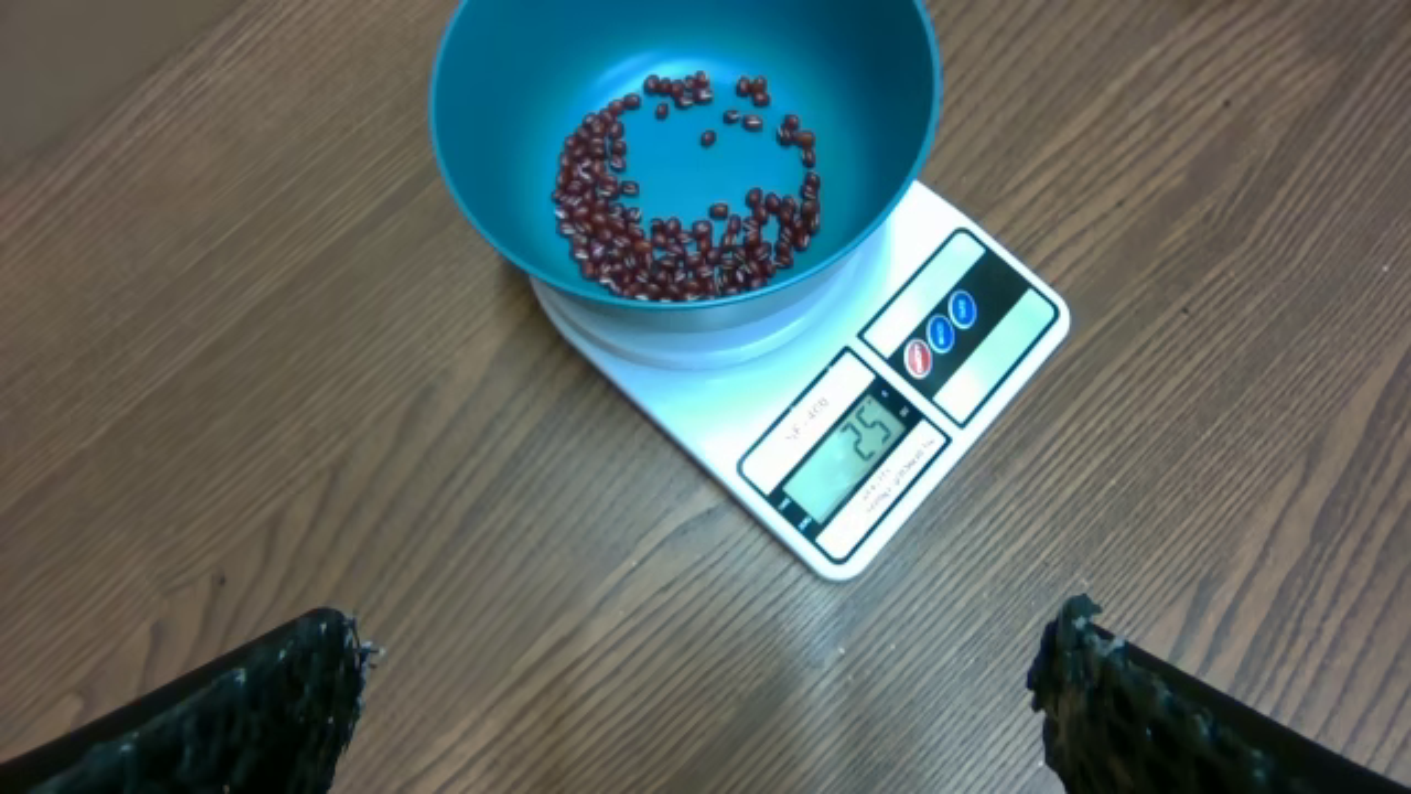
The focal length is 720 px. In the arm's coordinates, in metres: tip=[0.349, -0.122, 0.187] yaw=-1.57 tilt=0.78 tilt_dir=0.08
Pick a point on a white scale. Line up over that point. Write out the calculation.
White scale: at (869, 420)
Going straight down, the gripper lands at: (742, 640)
Error right in the picture ~ 0.050 m
Error up in the picture ~ 0.083 m
Picture right, in the arm's axes = (cos(yaw), sin(yaw)) = (cos(-1.57), sin(-1.57)) = (0.001, -1.000)
Picture up, in the arm's axes = (-sin(yaw), cos(yaw)) = (1.000, 0.001)
Move = error right * picture right + error up * picture up = 0.050 * (0.001, -1.000) + 0.083 * (1.000, 0.001) = (0.083, -0.050) m
New position = tip + move = (0.349, -0.122) + (0.083, -0.050) = (0.432, -0.172) m
Distance to move = sqrt(0.083**2 + (-0.050)**2) = 0.097 m
Already lined up (within 0.02 m)? 0.097 >= 0.02, so no
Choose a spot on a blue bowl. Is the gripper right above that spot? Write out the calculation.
Blue bowl: at (686, 153)
Going straight down, the gripper lands at: (742, 640)
Error right in the picture ~ -0.021 m
Error up in the picture ~ 0.189 m
Picture right, in the arm's axes = (cos(yaw), sin(yaw)) = (cos(-1.57), sin(-1.57)) = (0.001, -1.000)
Picture up, in the arm's axes = (-sin(yaw), cos(yaw)) = (1.000, 0.001)
Move = error right * picture right + error up * picture up = -0.021 * (0.001, -1.000) + 0.189 * (1.000, 0.001) = (0.189, 0.021) m
New position = tip + move = (0.349, -0.122) + (0.189, 0.021) = (0.538, -0.101) m
Distance to move = sqrt(0.189**2 + 0.021**2) = 0.190 m
Lined up (within 0.02 m)? 0.190 >= 0.02, so no
